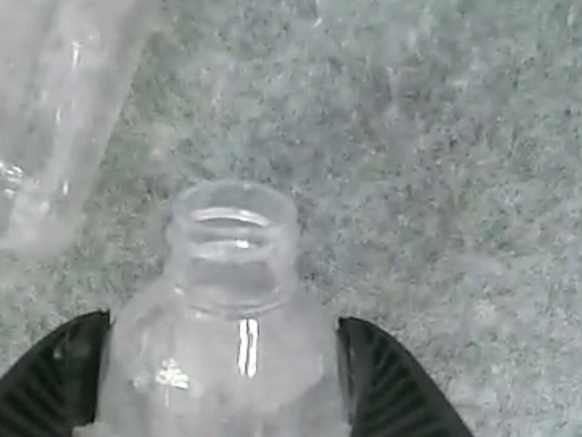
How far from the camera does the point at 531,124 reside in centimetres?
20.2

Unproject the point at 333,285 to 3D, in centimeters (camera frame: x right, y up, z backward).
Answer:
(1.2, -1.9, -20.1)

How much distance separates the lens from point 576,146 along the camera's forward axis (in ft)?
0.676

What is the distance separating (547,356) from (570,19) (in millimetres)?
98

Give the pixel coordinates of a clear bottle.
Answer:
[228,302]

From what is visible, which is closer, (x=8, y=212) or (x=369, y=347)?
(x=369, y=347)

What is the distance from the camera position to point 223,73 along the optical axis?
181 mm

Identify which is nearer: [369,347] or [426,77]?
[369,347]

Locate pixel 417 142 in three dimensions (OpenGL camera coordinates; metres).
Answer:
(0.034, 0.021, -0.196)

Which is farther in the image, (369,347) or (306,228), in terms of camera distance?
(306,228)

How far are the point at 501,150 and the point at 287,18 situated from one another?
70mm

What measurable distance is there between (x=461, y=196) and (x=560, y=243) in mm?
35

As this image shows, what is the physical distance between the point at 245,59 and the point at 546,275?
108mm

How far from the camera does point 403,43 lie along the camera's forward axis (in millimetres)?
189

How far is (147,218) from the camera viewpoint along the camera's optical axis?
18.5 centimetres

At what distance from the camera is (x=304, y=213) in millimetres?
194

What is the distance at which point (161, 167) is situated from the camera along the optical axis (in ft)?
0.600

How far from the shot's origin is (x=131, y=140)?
0.180 meters
